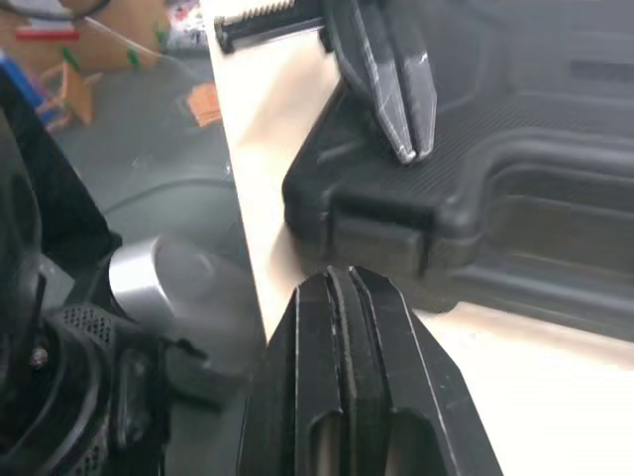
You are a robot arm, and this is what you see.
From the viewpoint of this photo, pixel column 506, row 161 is 13.3 centimeters away.
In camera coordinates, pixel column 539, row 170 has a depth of 13.2 centimeters.
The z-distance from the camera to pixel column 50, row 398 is 21.6 centimeters.
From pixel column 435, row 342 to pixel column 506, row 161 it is 9.1 centimeters.
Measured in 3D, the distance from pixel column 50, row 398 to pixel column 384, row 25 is 25.3 centimeters.
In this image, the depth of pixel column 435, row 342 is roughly 6.8 centimeters.
